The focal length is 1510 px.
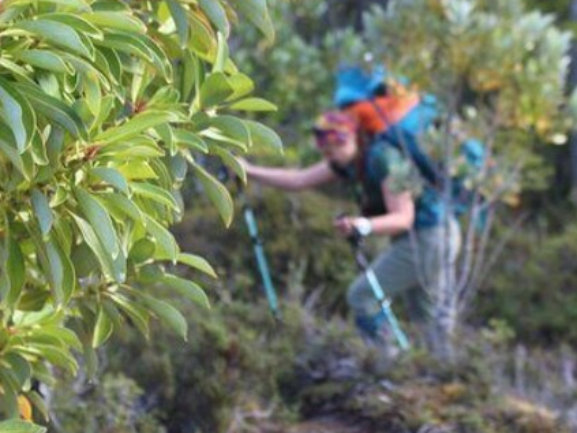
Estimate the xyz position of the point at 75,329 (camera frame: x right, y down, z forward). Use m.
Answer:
(-0.47, 0.25, 3.39)

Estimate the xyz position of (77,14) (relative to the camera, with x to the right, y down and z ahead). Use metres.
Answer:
(-0.32, -0.30, 2.28)

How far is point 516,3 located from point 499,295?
19.8 ft

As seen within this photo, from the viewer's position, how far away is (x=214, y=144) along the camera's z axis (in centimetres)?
285

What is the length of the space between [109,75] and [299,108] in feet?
25.8

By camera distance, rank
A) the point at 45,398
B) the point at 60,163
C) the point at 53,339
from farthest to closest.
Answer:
the point at 45,398, the point at 53,339, the point at 60,163

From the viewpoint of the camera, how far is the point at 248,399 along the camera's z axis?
6409mm

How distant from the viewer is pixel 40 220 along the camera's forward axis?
2.29 m

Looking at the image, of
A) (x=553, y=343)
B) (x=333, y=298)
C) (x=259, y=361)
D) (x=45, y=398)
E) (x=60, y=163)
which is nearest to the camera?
(x=60, y=163)

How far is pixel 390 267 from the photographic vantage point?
762 centimetres

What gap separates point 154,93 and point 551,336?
9.94m

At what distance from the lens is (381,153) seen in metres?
7.13

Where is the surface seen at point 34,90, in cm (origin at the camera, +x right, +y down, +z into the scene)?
(-36, -18, 219)

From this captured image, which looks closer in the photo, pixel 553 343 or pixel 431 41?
pixel 431 41

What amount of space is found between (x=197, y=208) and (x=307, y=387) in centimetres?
398

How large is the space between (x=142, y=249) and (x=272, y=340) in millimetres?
4631

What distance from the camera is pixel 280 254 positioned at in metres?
10.5

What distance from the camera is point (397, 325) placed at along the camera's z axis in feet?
24.7

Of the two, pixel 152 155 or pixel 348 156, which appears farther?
pixel 348 156

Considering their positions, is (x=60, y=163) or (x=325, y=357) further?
(x=325, y=357)

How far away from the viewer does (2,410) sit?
3034 millimetres

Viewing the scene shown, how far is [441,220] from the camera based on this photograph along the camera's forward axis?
7164 millimetres

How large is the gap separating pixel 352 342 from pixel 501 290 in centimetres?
574
